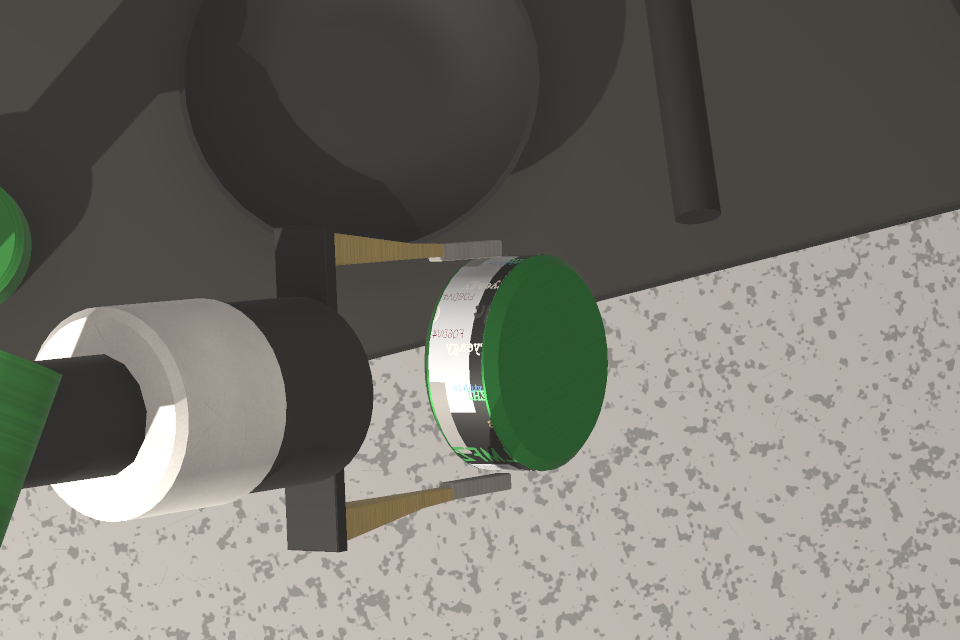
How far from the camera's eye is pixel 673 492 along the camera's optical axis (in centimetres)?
236.0

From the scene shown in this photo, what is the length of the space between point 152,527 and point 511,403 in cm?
114.2

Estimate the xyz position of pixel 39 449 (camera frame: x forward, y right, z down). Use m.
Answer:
(1.031, -0.140, 0.041)

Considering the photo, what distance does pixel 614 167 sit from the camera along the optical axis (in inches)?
64.43

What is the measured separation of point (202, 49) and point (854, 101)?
1.079 ft

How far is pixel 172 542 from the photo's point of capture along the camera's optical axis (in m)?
2.356

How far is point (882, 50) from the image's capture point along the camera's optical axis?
1643 mm

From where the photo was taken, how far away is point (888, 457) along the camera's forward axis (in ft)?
7.754

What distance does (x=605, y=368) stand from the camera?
51.31 inches

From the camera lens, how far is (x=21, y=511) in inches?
92.83

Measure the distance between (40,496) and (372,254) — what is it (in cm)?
120.7

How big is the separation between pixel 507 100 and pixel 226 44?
0.471ft

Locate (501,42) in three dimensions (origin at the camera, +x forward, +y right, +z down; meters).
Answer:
(1.622, 0.011, -0.139)

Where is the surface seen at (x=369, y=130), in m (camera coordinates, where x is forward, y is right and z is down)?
(1.634, -0.056, -0.095)

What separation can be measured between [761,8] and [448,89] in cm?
16.4

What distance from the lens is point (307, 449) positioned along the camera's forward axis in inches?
44.41

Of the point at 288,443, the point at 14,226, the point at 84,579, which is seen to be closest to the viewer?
the point at 288,443

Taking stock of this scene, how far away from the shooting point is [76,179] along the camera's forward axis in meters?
1.635

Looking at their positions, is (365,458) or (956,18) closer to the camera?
(956,18)

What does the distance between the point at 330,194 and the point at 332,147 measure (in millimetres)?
25

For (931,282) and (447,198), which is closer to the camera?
(447,198)

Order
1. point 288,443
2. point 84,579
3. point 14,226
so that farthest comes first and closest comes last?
point 84,579, point 14,226, point 288,443

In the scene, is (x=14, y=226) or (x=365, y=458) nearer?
(x=14, y=226)
